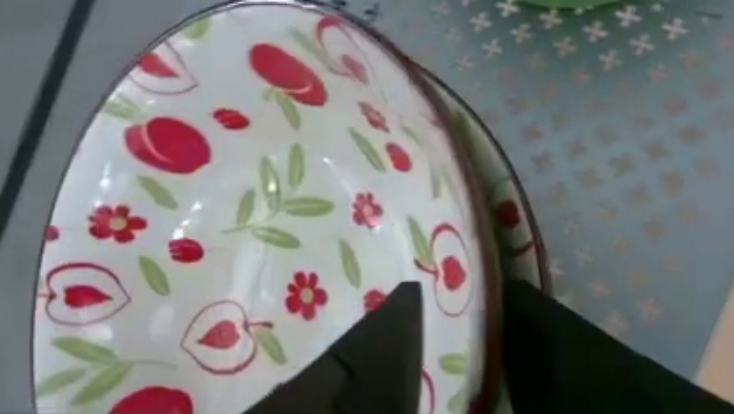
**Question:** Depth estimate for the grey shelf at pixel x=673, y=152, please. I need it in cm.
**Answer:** About 17.1 centimeters.

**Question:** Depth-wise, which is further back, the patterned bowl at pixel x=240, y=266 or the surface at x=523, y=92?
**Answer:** The surface at x=523, y=92.

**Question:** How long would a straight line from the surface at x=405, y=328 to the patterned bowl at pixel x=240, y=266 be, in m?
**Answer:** About 0.085 meters.

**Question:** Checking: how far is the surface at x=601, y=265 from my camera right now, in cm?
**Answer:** About 17.4 centimeters.

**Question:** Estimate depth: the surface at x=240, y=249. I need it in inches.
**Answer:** About 6.3 inches.

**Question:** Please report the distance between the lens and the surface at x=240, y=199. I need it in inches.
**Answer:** About 6.3 inches.

